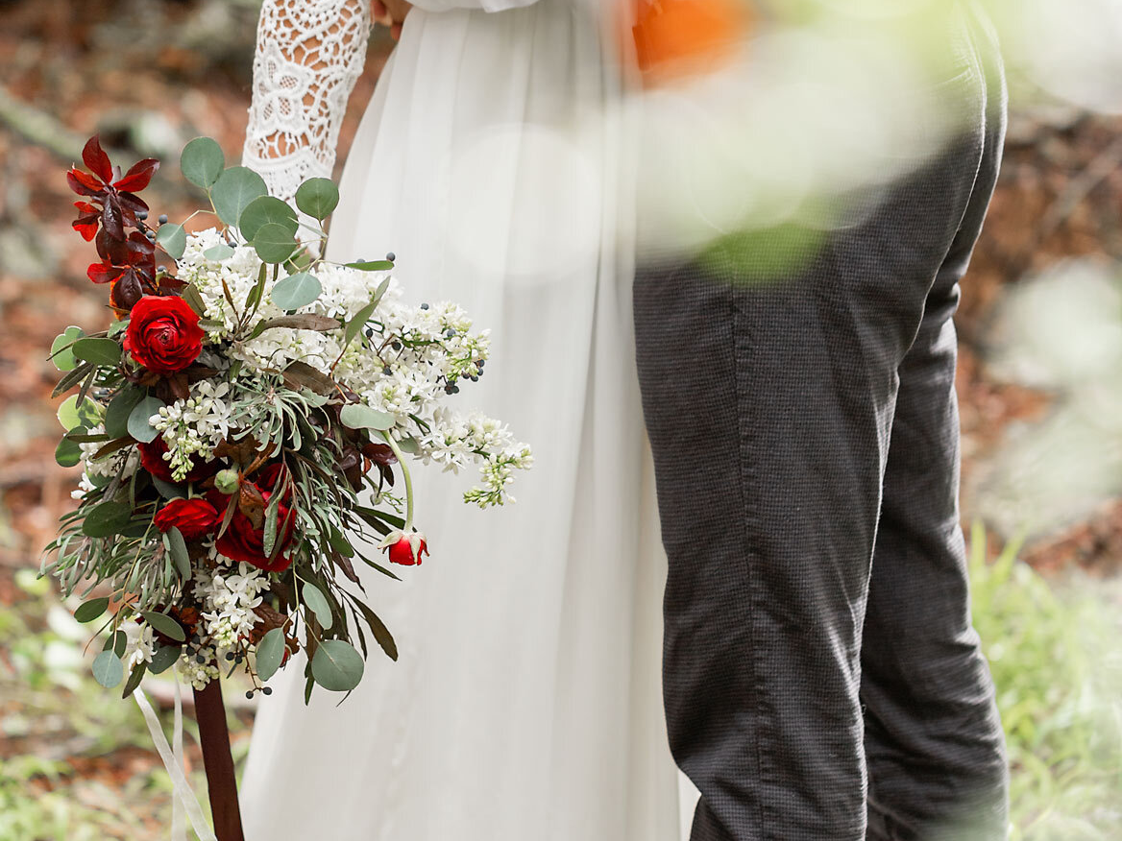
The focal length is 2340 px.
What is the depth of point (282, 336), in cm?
170.0
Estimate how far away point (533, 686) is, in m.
1.993
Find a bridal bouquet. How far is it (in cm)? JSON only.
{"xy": [248, 431], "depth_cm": 168.6}
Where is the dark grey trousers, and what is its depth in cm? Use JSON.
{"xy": [822, 691], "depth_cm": 179.1}
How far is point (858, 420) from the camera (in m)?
1.780
